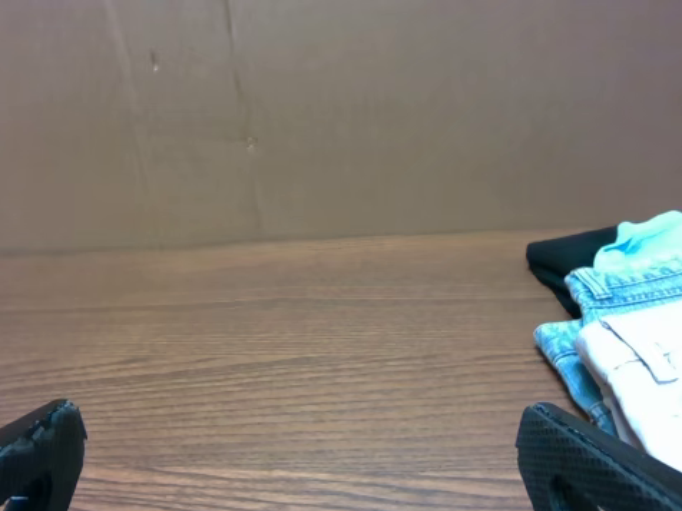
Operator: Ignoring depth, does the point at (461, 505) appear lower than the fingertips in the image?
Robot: yes
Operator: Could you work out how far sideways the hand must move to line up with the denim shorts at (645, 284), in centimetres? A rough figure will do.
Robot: 27 cm to the right
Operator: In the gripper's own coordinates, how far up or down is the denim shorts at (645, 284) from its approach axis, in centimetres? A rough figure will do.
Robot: 10 cm down
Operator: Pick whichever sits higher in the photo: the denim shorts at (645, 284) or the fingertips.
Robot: the denim shorts at (645, 284)
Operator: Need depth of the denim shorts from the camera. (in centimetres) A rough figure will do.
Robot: 36 cm
